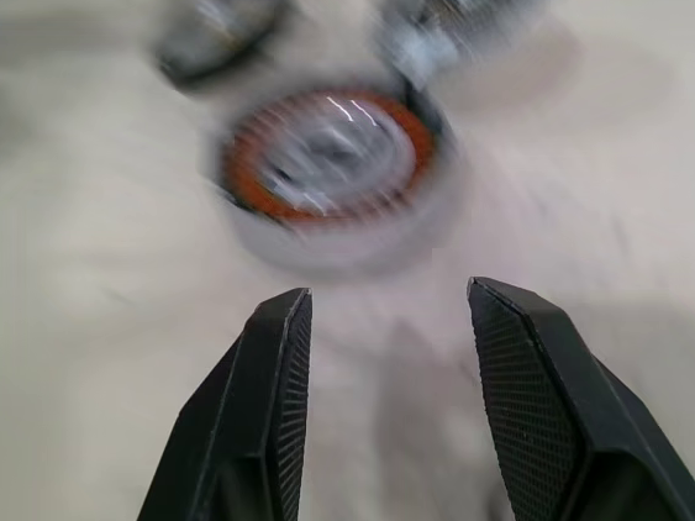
* **farther item, the point at (522, 500) vs the point at (406, 429):** The point at (406, 429).
* **the point at (522, 500) to the point at (341, 124) dist:** 0.131 metres.
* **the point at (406, 429) to the point at (363, 127) straight line:** 0.100 metres.
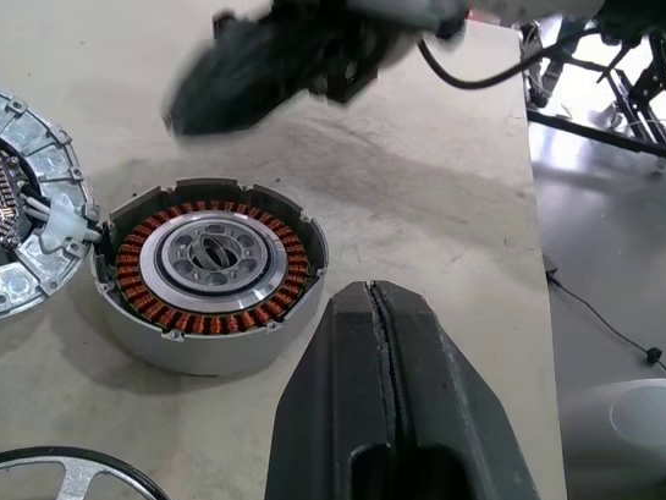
* **farther item, the point at (497, 460) vs the point at (516, 0):** The point at (516, 0).
* **the point at (516, 0) to the point at (137, 238) dist:** 0.198 metres.
* **the point at (168, 429) to the point at (648, 413) straight line:** 0.322 metres.
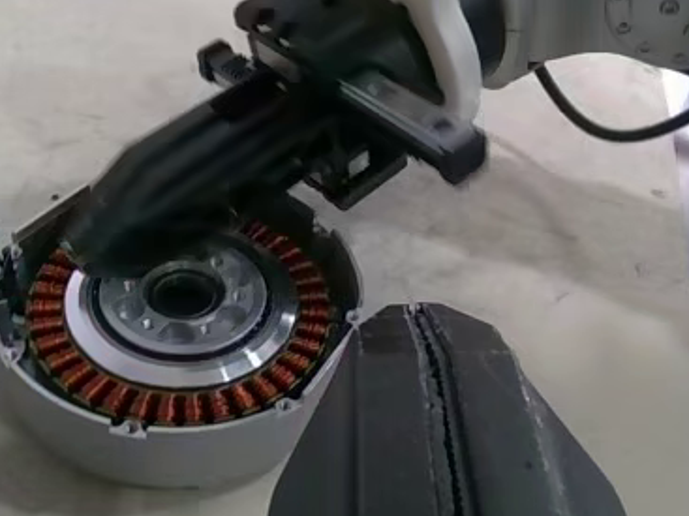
* **farther item, the point at (680, 303) vs the point at (188, 385):** The point at (680, 303).
* **the point at (346, 366) to the point at (188, 385) dist:** 0.099 metres.
* **the point at (680, 303) to the point at (389, 250) straight line:** 0.103 metres.
